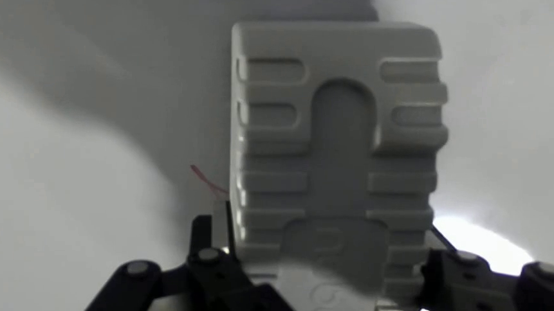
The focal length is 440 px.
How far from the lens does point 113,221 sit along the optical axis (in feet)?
0.633

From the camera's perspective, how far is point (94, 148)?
179 millimetres

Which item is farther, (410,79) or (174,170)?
(174,170)

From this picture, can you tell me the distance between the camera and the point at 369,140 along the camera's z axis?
126 mm

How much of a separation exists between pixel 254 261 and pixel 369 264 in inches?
1.33

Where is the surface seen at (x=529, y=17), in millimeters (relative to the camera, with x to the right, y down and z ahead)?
(88, -48, 170)

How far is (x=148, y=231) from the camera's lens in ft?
0.643

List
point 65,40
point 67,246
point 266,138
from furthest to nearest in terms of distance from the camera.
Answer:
1. point 67,246
2. point 65,40
3. point 266,138

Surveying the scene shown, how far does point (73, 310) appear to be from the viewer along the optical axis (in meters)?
0.211

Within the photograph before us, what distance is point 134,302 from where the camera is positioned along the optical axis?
0.325 feet

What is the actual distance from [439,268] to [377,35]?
6.8 cm

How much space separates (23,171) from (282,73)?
0.129 m

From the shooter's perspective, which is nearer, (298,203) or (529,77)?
(298,203)

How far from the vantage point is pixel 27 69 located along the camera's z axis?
0.165 metres

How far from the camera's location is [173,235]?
0.648 feet

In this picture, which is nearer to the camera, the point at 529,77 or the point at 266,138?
the point at 266,138

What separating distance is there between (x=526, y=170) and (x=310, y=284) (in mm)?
114

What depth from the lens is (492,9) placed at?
168 mm

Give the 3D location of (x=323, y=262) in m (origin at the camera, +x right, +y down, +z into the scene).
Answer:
(0.013, 0.031, 0.130)

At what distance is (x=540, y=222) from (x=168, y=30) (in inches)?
6.86

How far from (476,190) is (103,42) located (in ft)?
0.534

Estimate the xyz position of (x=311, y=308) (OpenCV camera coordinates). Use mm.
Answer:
(10, 46, 133)

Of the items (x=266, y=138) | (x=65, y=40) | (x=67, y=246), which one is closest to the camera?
(x=266, y=138)
